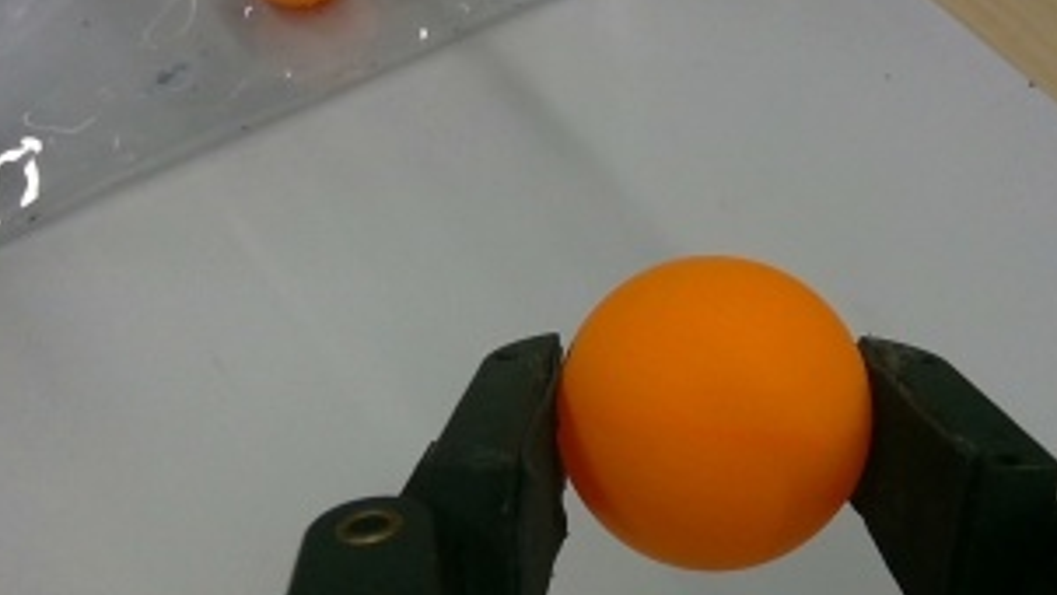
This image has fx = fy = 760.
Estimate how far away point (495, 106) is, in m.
0.26
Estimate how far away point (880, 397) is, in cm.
8.8
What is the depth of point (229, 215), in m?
0.23
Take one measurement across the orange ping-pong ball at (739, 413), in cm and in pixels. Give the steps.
True size ≈ 3.5 cm
Edges: (558, 413), (869, 413)
Size in pixels = 869 - 558 = 311 px
